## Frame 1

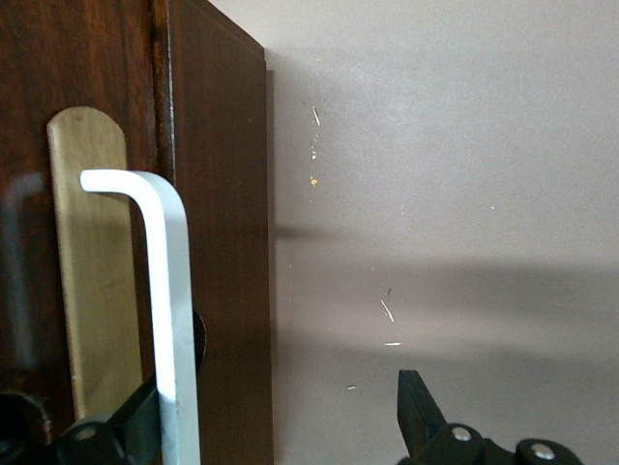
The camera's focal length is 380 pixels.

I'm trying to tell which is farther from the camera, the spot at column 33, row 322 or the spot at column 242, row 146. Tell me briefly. the spot at column 242, row 146
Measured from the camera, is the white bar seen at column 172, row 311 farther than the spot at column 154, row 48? No.
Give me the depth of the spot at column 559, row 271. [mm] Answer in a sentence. The depth is 224 mm.
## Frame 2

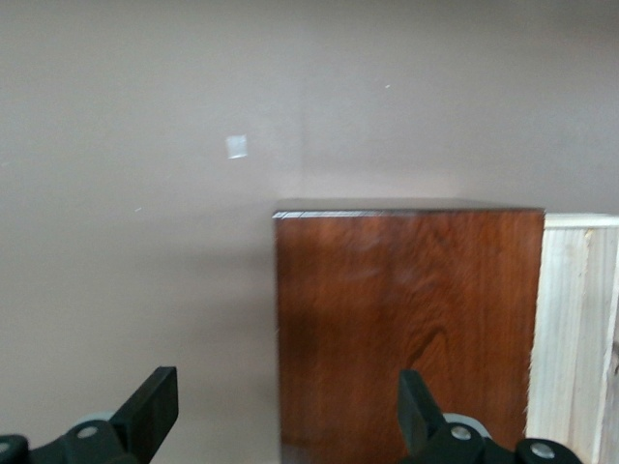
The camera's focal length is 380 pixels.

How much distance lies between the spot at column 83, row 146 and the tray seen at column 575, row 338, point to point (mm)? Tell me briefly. About 700 mm, straight-line.
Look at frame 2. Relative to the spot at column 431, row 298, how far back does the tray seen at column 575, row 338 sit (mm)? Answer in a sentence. That's about 120 mm.
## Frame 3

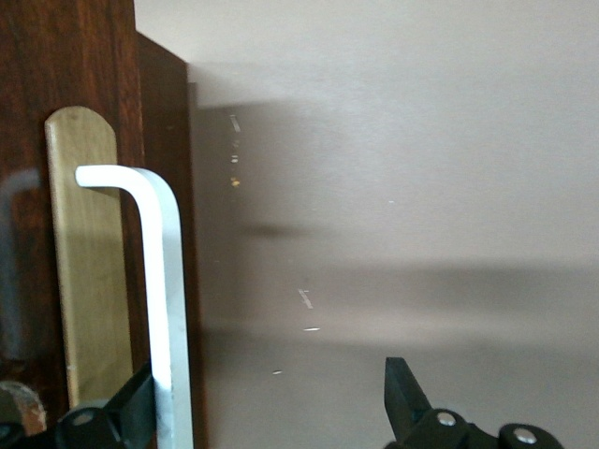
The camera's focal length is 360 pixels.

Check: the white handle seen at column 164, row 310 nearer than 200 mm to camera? Yes.
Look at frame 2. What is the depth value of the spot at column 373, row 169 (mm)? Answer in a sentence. It's about 542 mm away.
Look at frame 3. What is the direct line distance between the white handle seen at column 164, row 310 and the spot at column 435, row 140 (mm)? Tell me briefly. Best guess: 199 mm.
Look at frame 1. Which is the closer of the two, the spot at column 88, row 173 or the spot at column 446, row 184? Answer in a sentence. The spot at column 88, row 173 is nearer the lens.
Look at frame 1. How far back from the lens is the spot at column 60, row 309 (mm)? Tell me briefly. 121 mm.
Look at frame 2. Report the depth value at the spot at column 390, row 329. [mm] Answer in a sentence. That's 358 mm.
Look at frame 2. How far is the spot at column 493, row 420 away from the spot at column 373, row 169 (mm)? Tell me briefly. About 344 mm, straight-line.
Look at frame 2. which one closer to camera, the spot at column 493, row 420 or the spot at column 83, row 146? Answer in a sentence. The spot at column 493, row 420 is the nearer one.
